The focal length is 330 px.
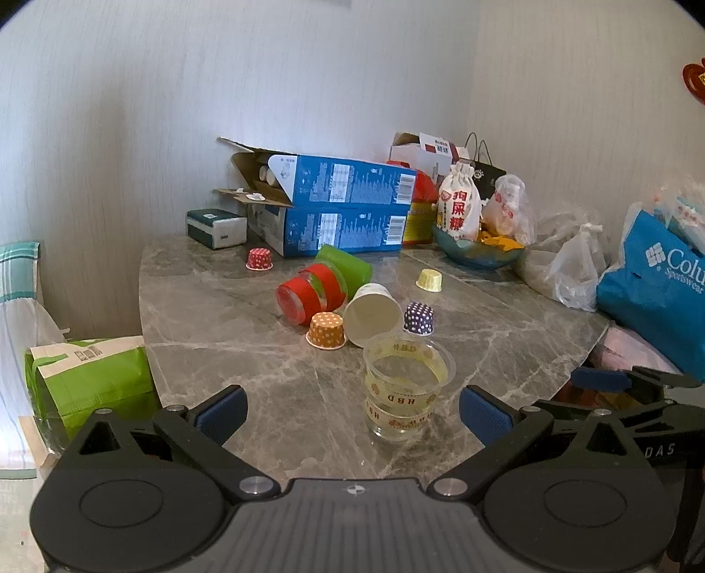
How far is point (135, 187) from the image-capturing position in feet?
1.98

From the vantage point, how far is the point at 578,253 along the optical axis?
664mm

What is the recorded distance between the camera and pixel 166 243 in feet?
2.16

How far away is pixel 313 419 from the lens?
0.942 feet

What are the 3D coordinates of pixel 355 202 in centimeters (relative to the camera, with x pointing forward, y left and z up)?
(67.3, -0.7, 23.4)

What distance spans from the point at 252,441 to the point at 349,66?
96.3cm

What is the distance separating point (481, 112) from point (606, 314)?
89.9 centimetres

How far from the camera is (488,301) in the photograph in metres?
0.59

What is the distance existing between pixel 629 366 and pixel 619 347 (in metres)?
0.05

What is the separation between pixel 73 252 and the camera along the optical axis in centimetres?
56.4

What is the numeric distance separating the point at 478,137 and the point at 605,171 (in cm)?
52.3

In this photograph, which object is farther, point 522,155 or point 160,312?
point 522,155

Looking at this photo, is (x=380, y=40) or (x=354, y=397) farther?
(x=380, y=40)

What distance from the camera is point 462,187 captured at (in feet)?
2.32

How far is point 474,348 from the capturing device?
0.43 meters

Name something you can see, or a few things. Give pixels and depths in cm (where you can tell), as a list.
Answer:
- marble table (220, 318): 41.9 cm
- clear HBD plastic cup (407, 388)
- blue Columbia Sportswear bag (651, 282)

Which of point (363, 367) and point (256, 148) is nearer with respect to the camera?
point (363, 367)

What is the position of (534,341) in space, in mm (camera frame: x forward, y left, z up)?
(475, -295, -46)
